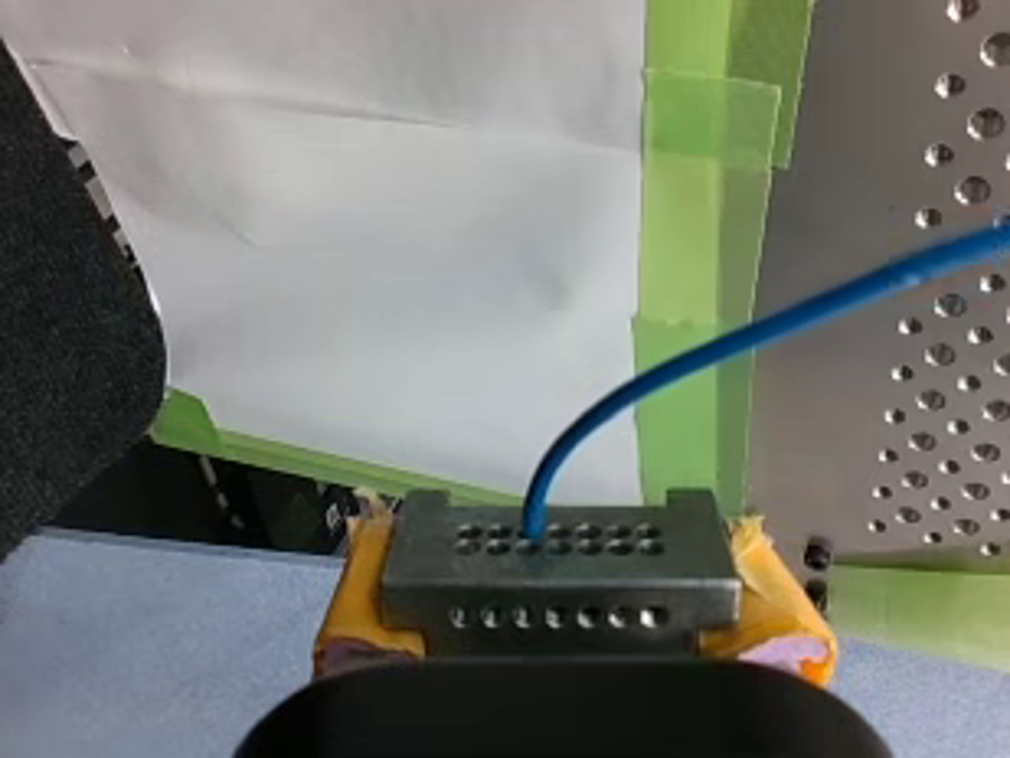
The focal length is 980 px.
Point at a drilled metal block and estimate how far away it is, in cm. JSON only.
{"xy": [616, 589], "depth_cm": 11.9}
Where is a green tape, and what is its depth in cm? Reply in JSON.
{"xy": [936, 612], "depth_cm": 38.5}
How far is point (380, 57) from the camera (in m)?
0.318
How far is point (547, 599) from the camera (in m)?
0.119
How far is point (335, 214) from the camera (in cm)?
37.8
